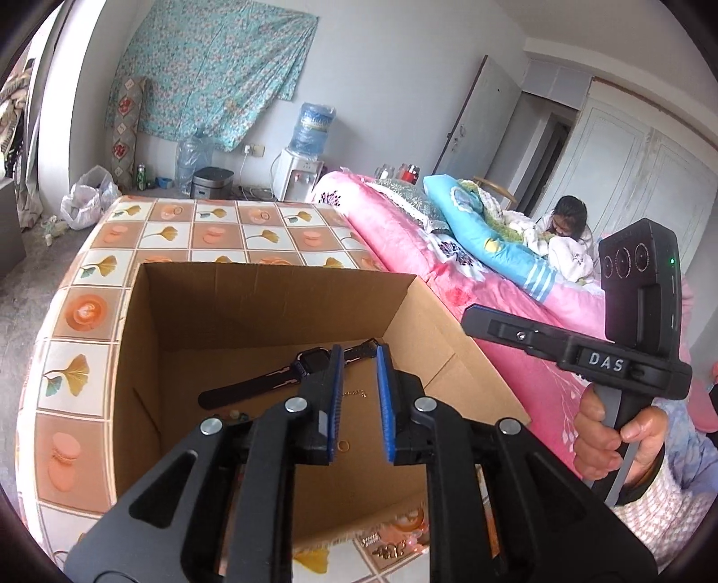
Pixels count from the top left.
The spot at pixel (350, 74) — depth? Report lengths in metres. Around 1.662 m.
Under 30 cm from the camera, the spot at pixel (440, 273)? No
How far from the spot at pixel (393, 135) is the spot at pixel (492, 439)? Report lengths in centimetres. Close to 251.8 cm.
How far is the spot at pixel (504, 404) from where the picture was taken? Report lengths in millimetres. It's roughly 225 mm from the lens.
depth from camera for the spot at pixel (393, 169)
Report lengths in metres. 1.467 m, roughly.
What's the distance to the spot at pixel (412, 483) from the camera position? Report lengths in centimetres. Roughly 22.9 cm from the viewpoint.
